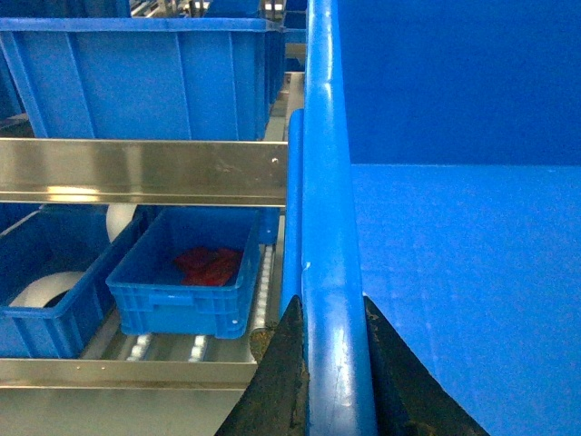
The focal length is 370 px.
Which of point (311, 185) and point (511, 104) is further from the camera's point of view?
point (511, 104)

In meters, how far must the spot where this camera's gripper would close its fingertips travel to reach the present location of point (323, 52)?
0.12

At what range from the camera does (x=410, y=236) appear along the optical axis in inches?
11.06

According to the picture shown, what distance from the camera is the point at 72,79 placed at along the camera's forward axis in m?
0.47

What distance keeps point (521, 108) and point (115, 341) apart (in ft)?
3.08

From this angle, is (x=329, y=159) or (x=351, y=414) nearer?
(x=351, y=414)

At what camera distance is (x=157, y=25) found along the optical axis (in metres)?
0.43

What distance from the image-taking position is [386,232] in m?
0.28

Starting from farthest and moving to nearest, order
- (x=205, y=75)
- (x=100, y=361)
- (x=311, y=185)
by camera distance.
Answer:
1. (x=100, y=361)
2. (x=205, y=75)
3. (x=311, y=185)

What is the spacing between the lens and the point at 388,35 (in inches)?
8.70

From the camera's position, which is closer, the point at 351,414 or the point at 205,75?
the point at 351,414

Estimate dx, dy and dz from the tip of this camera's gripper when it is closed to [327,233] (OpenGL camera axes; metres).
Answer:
(-0.001, 0.020, -0.003)

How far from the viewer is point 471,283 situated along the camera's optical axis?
260 mm

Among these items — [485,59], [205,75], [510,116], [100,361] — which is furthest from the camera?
[100,361]

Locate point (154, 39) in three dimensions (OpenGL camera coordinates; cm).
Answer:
(-17.5, 22.6, -44.0)

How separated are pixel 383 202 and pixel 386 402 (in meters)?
0.24

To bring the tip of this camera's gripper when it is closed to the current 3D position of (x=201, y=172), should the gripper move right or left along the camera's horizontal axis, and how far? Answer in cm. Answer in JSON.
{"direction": "left", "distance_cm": 14.6}

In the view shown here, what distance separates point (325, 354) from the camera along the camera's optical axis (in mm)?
78

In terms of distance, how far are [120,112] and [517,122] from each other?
0.46 m

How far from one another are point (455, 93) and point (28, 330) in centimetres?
92.7

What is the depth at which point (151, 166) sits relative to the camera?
1.658 ft

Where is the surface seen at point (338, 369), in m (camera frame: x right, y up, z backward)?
(0.008, -0.029, -0.075)

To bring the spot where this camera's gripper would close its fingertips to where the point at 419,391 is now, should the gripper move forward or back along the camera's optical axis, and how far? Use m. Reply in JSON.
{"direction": "back", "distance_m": 0.032}

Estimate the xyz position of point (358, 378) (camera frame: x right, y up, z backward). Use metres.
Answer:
(0.012, -0.031, -0.074)

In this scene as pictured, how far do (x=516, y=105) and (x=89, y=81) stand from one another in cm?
48.4

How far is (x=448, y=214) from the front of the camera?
0.956 feet

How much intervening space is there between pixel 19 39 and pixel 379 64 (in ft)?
1.50
